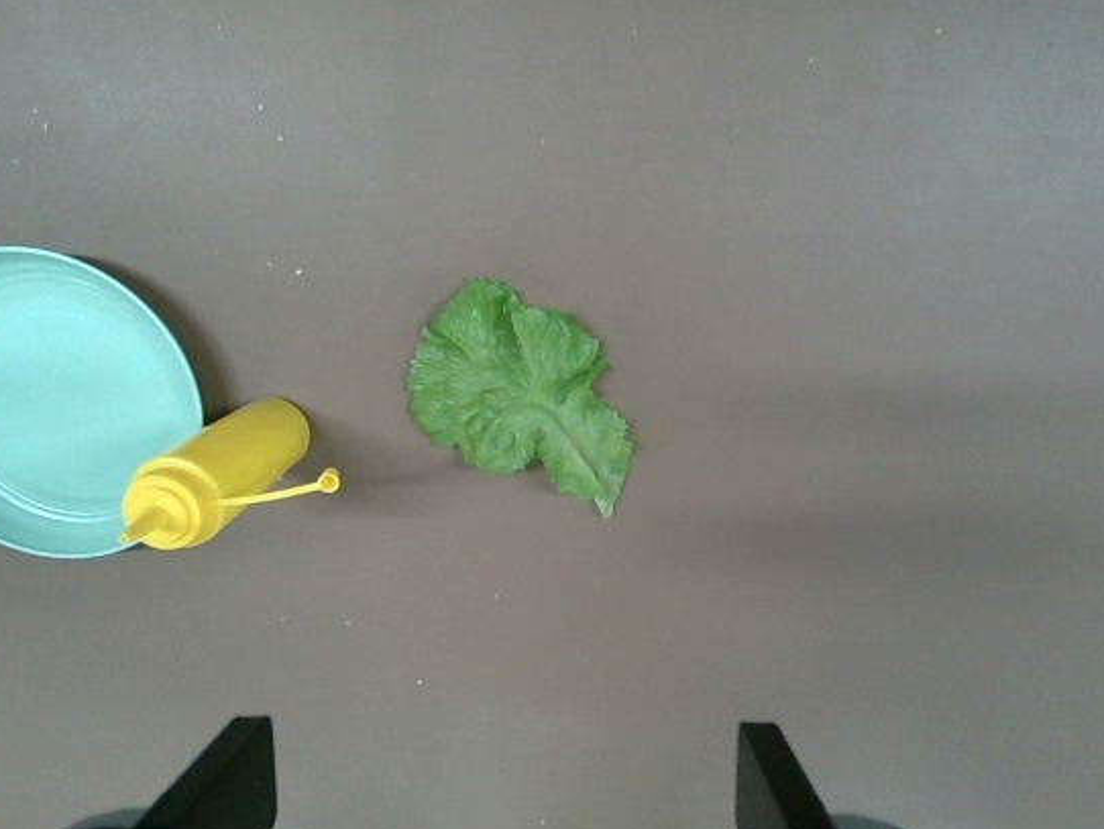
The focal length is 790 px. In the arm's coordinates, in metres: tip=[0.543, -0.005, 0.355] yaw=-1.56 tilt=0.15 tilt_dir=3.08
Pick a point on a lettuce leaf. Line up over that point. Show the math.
Lettuce leaf: pixel (516, 394)
Going straight down, the gripper lands at: (548, 406)
Gap right in the image ≈ -0.020 m
Gap up in the image ≈ 0.007 m
Image right, in the arm's axes = (cos(yaw), sin(yaw)) = (cos(-1.56), sin(-1.56)) = (0.011, -1.000)
Image up, in the arm's axes = (-sin(yaw), cos(yaw)) = (1.000, 0.011)
Move = gap right * image right + gap up * image up = -0.020 * (0.011, -1.000) + 0.007 * (1.000, 0.011) = (0.007, 0.020) m
Target = tip + move = (0.543, -0.005) + (0.007, 0.020) = (0.550, 0.015) m
Distance to move = sqrt(0.007^2 + 0.020^2) = 0.021 m
Lined up before moving (within 0.02 m)? 0.021 >= 0.02, so no
